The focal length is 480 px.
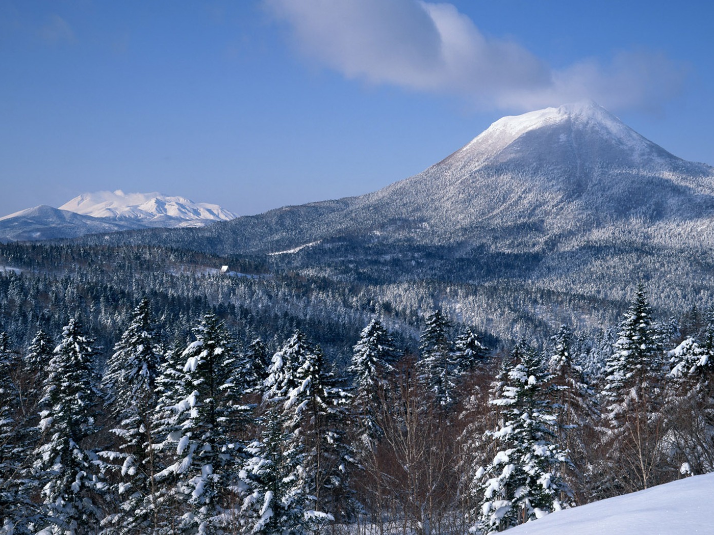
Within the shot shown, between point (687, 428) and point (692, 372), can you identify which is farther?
point (692, 372)

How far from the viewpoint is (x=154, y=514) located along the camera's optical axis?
1440 cm

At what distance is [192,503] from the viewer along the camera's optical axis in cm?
1403

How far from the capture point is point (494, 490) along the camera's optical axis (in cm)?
1455

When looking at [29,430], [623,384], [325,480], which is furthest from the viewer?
[623,384]

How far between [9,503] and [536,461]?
1640 cm

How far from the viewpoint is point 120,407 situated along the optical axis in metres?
32.7

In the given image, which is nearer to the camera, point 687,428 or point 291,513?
point 291,513

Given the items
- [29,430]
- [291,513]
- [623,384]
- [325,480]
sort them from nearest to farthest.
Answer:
[291,513], [29,430], [325,480], [623,384]

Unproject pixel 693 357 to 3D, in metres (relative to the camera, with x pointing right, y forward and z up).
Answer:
(17.88, 24.40, -4.84)

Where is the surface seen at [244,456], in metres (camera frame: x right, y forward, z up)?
(-3.53, 15.18, -5.97)

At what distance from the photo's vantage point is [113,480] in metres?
24.7

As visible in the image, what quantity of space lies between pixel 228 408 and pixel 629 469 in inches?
669

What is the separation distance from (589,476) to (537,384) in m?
7.94

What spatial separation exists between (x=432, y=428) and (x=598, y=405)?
15.4m

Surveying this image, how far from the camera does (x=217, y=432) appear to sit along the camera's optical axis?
1513cm

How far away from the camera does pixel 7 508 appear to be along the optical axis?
15.7 m

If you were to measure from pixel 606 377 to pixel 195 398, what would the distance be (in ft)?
78.1

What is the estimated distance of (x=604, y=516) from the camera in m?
5.38

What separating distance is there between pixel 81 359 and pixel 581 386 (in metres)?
26.7

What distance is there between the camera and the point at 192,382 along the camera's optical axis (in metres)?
15.4

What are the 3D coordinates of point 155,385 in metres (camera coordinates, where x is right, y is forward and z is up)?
(-11.14, 27.04, -6.61)

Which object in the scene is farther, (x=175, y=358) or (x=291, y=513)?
(x=175, y=358)
